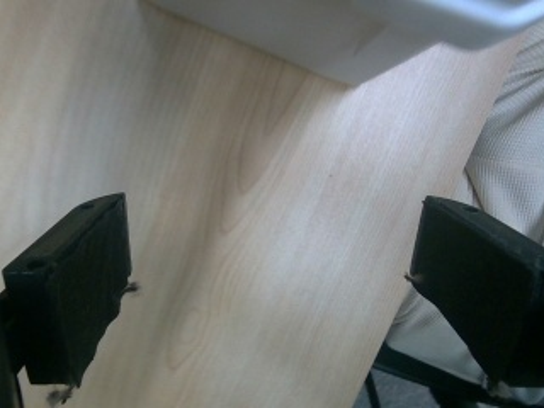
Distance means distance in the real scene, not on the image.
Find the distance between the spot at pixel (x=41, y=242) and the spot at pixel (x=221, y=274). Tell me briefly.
Roughly 17.2 cm.

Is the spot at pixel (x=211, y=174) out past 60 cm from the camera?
No.

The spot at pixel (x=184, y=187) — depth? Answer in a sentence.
It's roughly 22.8 cm from the lens.

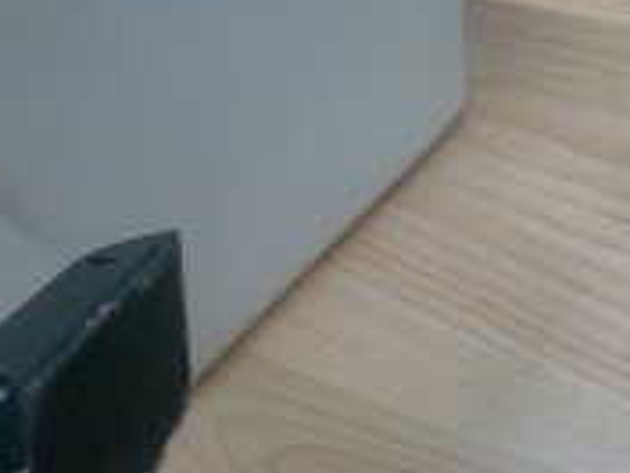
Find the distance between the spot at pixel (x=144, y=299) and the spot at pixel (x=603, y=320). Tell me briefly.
Roughly 10.7 cm.

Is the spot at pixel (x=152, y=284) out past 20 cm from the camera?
No.

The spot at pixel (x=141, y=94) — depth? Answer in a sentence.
It's roughly 12.9 cm from the lens.

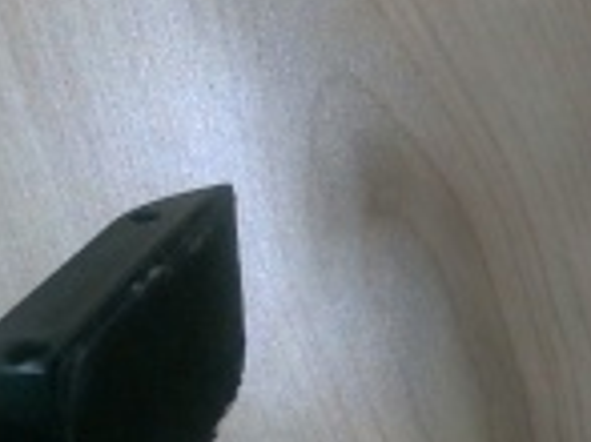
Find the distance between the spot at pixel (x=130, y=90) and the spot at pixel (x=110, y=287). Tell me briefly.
Roughly 7.2 cm.

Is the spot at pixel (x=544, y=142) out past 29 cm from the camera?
No.

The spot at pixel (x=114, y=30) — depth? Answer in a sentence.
It's roughly 14.5 cm from the lens.

